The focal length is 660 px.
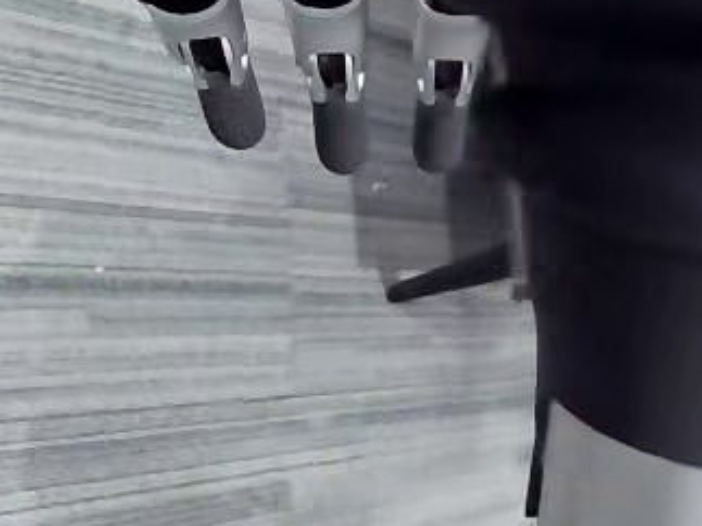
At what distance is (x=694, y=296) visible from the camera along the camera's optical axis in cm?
4.8

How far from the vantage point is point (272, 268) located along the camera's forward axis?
725mm

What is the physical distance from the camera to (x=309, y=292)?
2.428 feet

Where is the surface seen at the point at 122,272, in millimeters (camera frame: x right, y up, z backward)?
(-205, -8, -655)

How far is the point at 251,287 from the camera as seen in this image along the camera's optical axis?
2.334 ft

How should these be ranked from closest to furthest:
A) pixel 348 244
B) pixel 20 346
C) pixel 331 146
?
pixel 331 146
pixel 20 346
pixel 348 244

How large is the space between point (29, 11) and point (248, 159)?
0.23 meters

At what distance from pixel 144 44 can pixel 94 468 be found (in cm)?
40.3

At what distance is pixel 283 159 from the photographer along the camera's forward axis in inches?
29.62

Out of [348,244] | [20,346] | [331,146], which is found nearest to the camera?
[331,146]

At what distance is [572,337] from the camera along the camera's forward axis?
0.189ft

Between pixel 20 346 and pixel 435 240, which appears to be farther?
pixel 435 240

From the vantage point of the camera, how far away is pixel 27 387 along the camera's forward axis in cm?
60.4

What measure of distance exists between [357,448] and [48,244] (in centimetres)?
36.2

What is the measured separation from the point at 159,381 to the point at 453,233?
394mm

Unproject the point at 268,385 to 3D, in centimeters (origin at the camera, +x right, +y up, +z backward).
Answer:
(-8.1, -12.5, -70.2)

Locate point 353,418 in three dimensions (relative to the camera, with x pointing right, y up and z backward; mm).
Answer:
(5, -171, -740)

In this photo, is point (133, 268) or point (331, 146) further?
point (133, 268)

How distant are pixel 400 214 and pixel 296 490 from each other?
1.106 ft

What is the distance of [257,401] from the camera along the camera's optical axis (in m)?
0.69

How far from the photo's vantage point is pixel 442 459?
78.7 centimetres
